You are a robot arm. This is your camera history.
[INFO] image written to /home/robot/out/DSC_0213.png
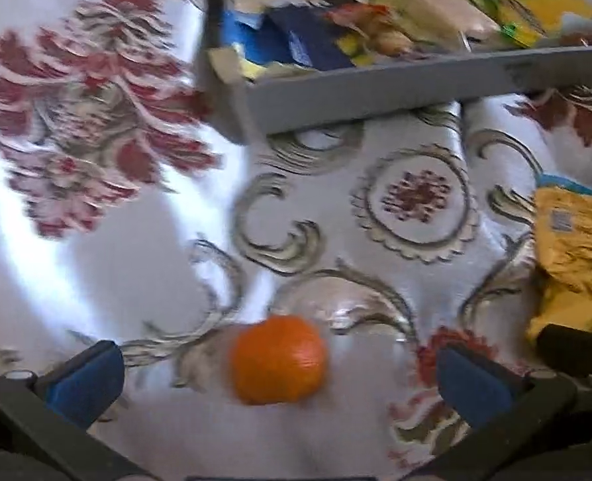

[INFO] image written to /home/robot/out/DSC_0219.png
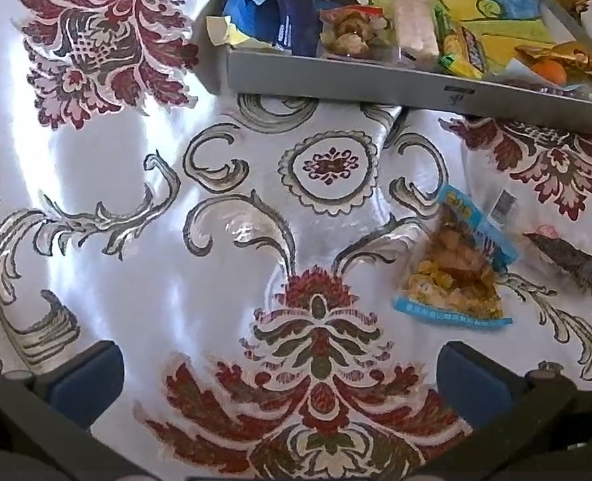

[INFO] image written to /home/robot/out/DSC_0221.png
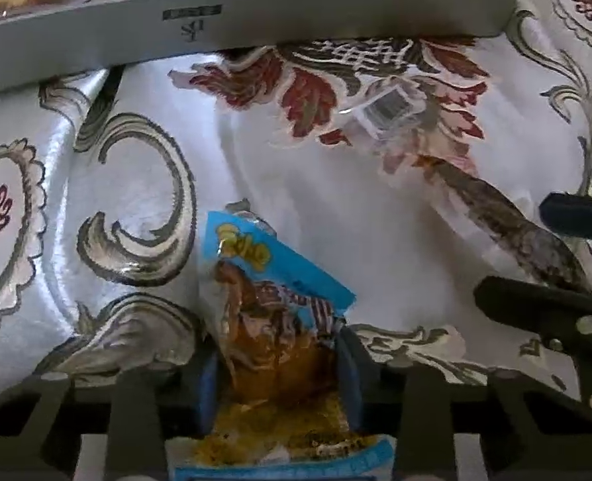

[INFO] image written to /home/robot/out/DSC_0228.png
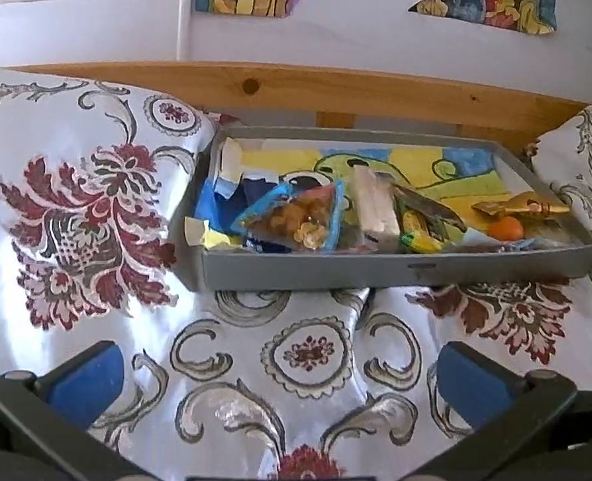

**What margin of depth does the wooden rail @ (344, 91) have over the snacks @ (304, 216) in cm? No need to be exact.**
The wooden rail @ (344, 91) sits 17 centimeters further back.

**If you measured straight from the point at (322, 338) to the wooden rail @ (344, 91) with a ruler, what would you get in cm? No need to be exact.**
About 35 centimeters, straight-line.

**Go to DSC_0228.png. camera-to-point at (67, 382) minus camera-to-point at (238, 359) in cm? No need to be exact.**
That's about -23 centimeters.

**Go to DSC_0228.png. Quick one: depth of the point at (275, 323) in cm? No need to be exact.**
Somewhere near 37 centimeters.

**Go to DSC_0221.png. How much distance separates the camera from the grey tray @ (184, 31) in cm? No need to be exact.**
Roughly 18 centimeters.

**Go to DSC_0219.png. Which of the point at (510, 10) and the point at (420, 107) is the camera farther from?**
The more distant is the point at (510, 10).

